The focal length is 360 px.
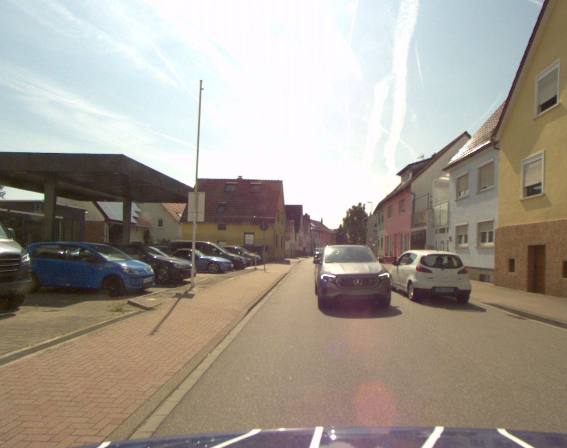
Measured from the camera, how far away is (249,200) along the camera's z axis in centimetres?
3910

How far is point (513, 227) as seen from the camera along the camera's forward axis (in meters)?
12.6

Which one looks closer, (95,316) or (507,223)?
(95,316)

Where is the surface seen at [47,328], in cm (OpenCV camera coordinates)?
(-446, 204, 721)

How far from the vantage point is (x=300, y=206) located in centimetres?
6633

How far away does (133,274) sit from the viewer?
34.5 ft

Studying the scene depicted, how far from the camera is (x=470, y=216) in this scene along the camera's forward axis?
55.2ft

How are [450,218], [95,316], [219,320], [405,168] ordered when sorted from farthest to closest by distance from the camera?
[405,168], [450,218], [95,316], [219,320]

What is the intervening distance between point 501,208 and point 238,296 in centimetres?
1081

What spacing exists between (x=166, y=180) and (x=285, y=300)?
8.19 m

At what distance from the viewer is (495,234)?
14.6 m

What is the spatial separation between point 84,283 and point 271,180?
31863 mm

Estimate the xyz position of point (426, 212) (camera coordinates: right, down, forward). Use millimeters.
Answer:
(9503, -706, 22541)

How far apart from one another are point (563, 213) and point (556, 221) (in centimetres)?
38

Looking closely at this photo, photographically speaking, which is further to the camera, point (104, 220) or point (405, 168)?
point (104, 220)

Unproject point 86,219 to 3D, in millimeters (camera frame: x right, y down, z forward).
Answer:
(-17511, -291, 34401)

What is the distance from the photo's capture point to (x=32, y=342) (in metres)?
6.20

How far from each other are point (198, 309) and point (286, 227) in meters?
35.7

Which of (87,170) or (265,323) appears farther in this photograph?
(87,170)

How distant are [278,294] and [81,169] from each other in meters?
7.56

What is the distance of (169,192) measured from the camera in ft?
54.2

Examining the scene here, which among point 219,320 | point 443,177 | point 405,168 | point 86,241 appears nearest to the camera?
point 219,320

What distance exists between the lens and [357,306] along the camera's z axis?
9434 millimetres
